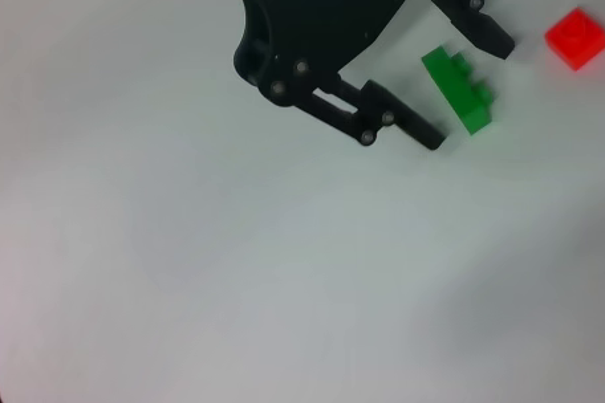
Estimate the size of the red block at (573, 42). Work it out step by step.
Physical size ≈ 1.8 cm
Edges: (559, 55), (597, 22)
Size in the image = sqrt((597 - 559)^2 + (55 - 22)^2) = 50 px
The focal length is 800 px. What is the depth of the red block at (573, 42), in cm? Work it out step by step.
Depth = focal length * physical size / size in the image = 800 * 1.8 / 50 = 28.8 cm
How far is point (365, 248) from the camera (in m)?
0.299
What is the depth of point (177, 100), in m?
0.362
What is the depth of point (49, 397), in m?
0.329
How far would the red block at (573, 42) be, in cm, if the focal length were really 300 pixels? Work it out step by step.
Depth = focal length * physical size / size in the image = 300 * 1.8 / 50 = 10.8 cm
